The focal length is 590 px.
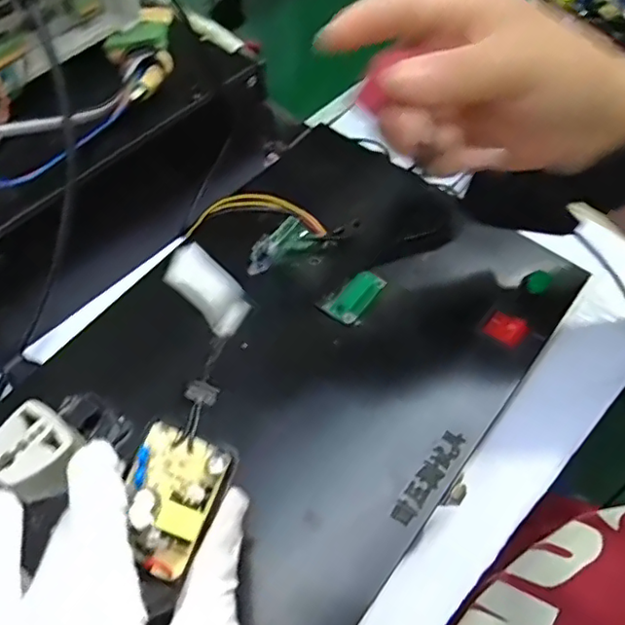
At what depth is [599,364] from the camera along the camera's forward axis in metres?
0.425

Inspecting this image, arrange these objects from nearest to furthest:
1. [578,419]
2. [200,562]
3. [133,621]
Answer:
1. [133,621]
2. [200,562]
3. [578,419]

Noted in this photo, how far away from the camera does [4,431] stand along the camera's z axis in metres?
0.294

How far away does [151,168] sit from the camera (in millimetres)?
410

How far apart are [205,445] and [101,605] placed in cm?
6.9

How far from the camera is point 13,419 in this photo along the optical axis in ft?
0.976

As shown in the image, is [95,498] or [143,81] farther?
[143,81]

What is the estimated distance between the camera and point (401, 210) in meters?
0.303

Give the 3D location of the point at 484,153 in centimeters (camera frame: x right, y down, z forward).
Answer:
(7.0, -6.5, 23.9)

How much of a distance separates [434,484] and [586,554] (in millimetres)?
78

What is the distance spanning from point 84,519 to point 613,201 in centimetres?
27.3

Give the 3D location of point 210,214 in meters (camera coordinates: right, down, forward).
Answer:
(-0.067, -0.065, 0.391)

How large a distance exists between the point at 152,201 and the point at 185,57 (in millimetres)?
98

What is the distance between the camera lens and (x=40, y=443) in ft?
0.963

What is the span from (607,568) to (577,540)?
0.026 metres

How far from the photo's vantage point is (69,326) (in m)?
0.393

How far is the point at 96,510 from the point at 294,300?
19.6 centimetres

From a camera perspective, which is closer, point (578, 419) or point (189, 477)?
point (189, 477)

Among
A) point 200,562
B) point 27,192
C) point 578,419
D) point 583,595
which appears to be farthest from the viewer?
point 578,419

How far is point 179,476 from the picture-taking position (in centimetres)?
23.7

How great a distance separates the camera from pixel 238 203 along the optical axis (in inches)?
15.31

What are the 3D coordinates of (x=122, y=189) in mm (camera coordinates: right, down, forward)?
(-131, -85, 406)

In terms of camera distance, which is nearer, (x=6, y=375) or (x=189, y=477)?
(x=189, y=477)
